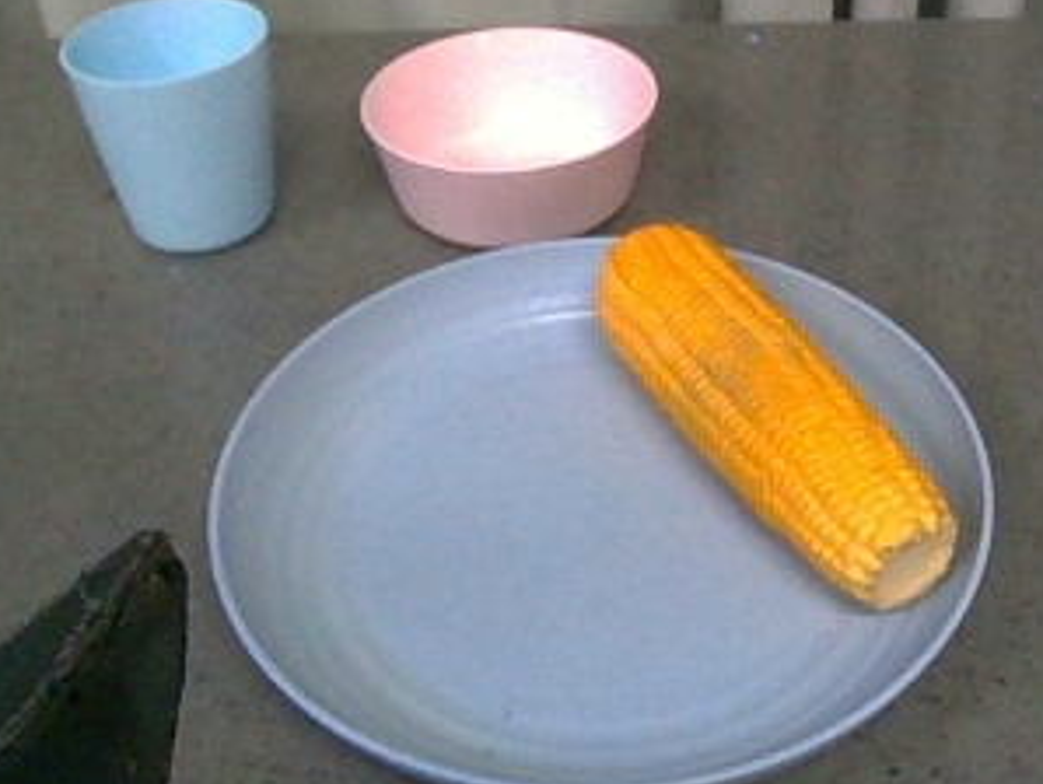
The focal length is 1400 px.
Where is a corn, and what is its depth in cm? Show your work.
Position in the image: (736, 372)
Endpoints: (715, 467), (832, 363)
Size in the image = sqrt((832 - 715)^2 + (467 - 363)^2) = 157 px
Physical size: about 4.7 cm
Distance = focal length * physical size / size in the image = 1400 * 4.7 / 157 = 41.9 cm
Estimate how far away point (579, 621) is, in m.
0.395
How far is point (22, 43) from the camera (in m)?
0.744
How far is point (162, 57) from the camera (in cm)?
57.1
